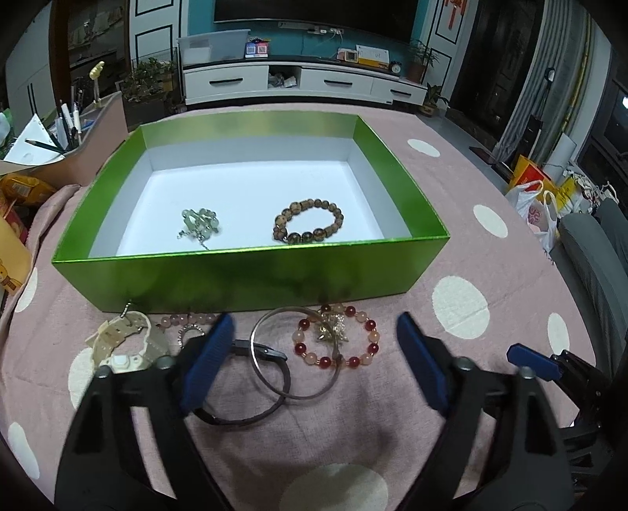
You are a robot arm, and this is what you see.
**How far off is the spot at pixel (191, 193) from whoever took this picture in cm?**
About 24.4 centimeters

**How far off is the spot at pixel (279, 335) from whoever took this picture in cm?**
About 16.4 centimeters

**How far off is the spot at pixel (479, 138) from whoever took this picture in cm?**
About 192.4 centimeters

**How far off is the spot at pixel (231, 393) from whoever took this picture in cm?**
About 13.2 centimeters

**How far off is the spot at pixel (222, 396) from whoever took this picture in cm?**
About 13.0 centimeters

**How far off is the spot at pixel (325, 158) from whoever took this picture in cm?**
About 30.6 centimeters

**How far from the spot at pixel (279, 335) is the spot at pixel (390, 363) in cm?**
About 8.5 centimeters

**How far into the scene is the spot at pixel (390, 363), counting from the camera in cm?**
About 15.8 centimeters

